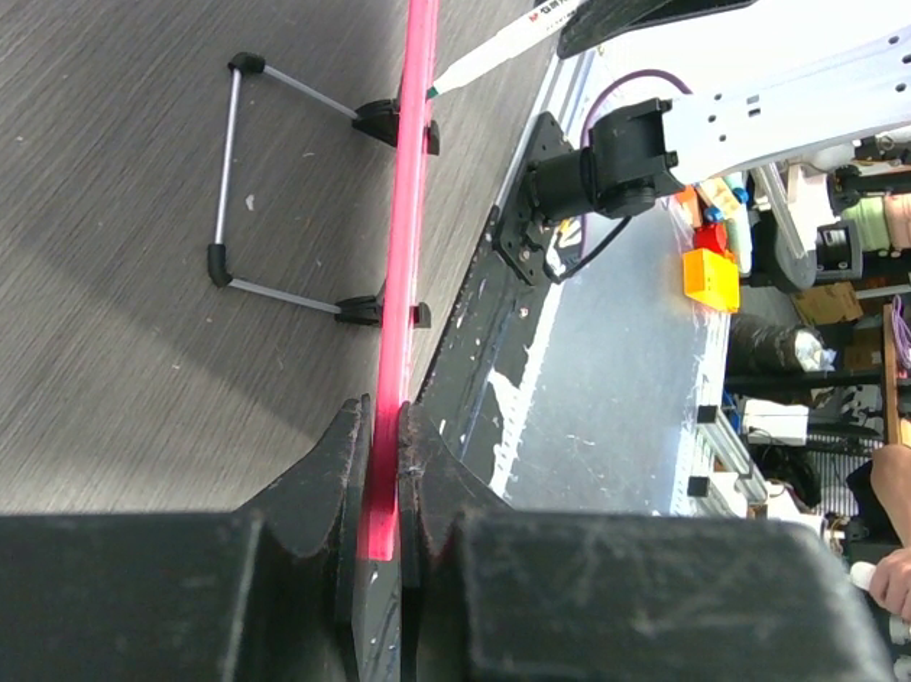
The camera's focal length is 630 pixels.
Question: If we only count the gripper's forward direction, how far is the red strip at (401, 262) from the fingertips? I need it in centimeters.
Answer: 2.6

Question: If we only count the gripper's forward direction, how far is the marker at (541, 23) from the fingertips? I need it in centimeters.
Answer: 13.9

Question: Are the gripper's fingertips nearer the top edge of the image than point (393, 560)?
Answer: Yes.

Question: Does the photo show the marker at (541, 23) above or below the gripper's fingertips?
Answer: Above.

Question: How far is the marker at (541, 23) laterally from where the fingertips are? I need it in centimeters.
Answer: right 5.5

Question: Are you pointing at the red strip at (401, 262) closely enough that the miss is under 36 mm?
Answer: Yes.

